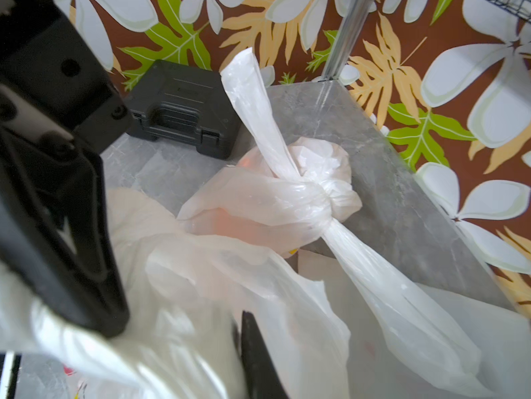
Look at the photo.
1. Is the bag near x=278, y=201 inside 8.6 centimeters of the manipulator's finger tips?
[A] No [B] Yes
A
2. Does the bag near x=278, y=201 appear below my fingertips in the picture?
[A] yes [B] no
B
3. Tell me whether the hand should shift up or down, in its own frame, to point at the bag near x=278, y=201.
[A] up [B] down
B
